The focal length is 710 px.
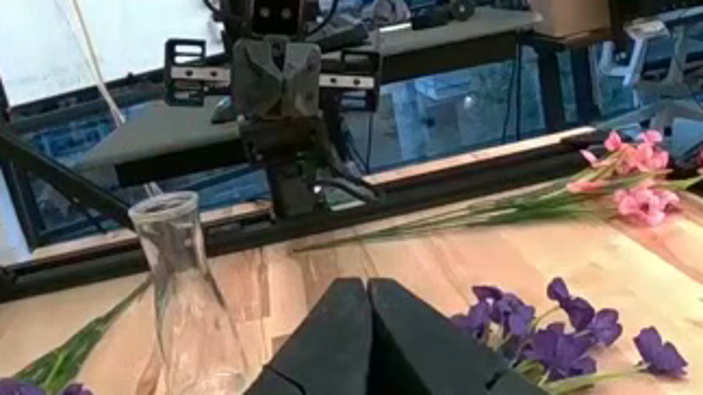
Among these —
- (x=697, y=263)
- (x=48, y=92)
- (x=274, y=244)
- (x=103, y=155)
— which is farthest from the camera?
(x=48, y=92)

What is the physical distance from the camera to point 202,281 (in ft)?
1.507

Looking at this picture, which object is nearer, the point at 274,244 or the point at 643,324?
the point at 643,324

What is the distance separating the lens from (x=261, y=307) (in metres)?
0.616

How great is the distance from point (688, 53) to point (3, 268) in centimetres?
339.2

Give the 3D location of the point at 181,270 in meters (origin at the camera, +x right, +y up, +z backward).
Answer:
(-0.110, -0.047, -0.447)

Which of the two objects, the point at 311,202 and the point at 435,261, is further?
the point at 311,202

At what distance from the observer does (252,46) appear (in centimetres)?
56.4

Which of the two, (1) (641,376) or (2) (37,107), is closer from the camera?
(1) (641,376)

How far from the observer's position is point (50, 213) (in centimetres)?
347.0

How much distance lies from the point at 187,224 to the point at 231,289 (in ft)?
0.778

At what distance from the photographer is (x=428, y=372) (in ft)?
0.246

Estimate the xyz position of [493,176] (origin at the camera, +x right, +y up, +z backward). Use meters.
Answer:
(0.158, 0.023, -0.805)

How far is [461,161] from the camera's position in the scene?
0.923 m

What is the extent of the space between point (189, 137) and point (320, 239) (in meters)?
0.480

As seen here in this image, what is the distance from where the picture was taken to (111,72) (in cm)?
299.7

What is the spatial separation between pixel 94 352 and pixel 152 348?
2.19 inches

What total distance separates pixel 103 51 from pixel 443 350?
10.333 feet

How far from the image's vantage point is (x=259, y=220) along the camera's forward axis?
2.642 feet

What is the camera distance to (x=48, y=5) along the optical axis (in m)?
2.836

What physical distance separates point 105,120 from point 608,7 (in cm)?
210.0

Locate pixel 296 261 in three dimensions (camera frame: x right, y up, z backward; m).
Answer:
(-0.056, -0.064, -0.704)

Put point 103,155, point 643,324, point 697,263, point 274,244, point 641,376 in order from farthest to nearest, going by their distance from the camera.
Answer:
point 103,155 → point 274,244 → point 697,263 → point 643,324 → point 641,376
